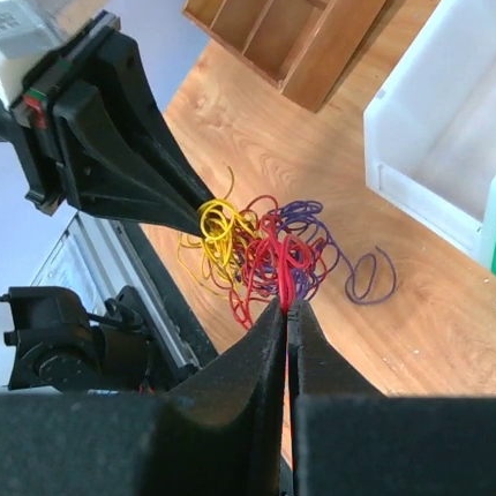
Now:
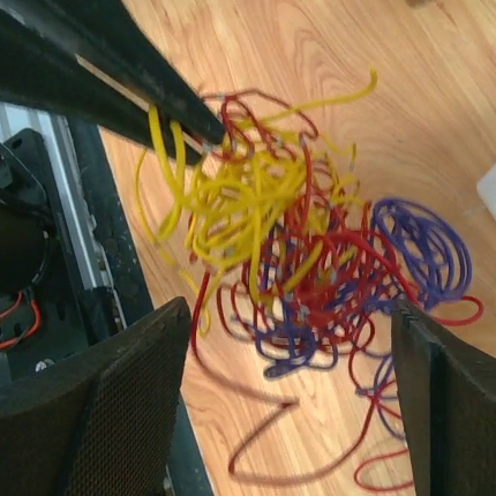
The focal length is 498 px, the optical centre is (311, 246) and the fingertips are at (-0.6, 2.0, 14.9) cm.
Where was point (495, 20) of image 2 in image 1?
[361, 97]
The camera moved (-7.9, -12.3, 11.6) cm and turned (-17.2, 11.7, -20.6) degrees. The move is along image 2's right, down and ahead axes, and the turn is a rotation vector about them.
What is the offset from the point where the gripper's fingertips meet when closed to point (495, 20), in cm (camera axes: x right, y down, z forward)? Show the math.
In image 1: (361, 97)
Lens distortion: small
Corrected for the turn = (361, 97) rotated by (17.2, -11.7, 20.6) degrees = (345, -68)
Disparity in x = 345 − 495 = -150 px
Pixels from centre = 345 − 311 = 34 px
Depth = (focal length × move right − pixels from centre × move ahead) ÷ disparity = (498 × (-7.9) − 34 × 11.6) ÷ (-150) = (-3934.2 − 394.4) ÷ (-150) = -4328.6 ÷ (-150) = 28.9 cm
Right of the camera ≈ 10.8 cm
Down from the camera ≈ -13.2 cm
Offset = (right, down, depth) − fingertips = (10.8, -13.2, 28.9) − (-0.6, 2.0, 14.9) = (11.4, -15.2, 14.0) cm
Between the fingers? no
